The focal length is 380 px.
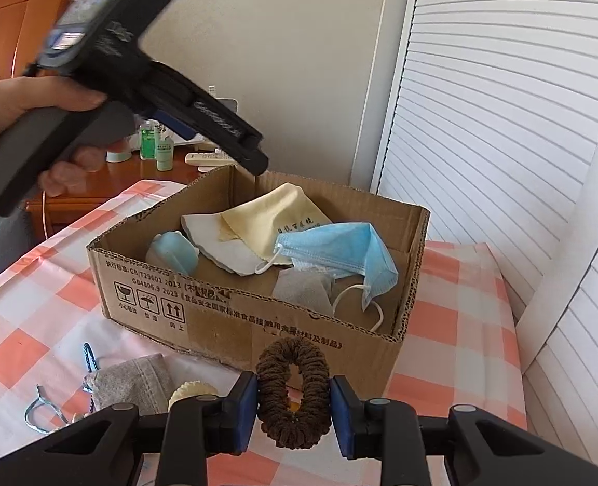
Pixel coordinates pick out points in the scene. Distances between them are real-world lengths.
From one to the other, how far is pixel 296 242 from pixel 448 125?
0.477 m

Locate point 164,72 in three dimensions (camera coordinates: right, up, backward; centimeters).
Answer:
(-7.6, 10.0, -19.9)

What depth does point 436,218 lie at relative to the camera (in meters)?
0.714

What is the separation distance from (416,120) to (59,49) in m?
0.792

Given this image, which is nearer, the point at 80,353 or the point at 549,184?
the point at 80,353

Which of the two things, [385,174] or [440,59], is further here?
[385,174]

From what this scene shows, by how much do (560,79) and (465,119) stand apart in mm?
247

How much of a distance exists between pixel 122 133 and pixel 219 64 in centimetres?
83.6

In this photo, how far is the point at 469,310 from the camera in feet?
1.267

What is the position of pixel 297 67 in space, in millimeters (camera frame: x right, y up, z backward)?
(-3, 472, -961)

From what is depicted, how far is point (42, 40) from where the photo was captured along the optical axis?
2.196 ft

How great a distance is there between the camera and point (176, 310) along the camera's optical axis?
0.905 ft

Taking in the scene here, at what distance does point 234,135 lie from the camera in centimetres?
23.3

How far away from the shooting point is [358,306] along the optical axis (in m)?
0.346

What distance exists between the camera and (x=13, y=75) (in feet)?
2.229

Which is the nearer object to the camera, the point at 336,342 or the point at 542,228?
the point at 336,342

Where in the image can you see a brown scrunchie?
(295, 394)

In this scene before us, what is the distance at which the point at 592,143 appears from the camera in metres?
0.325
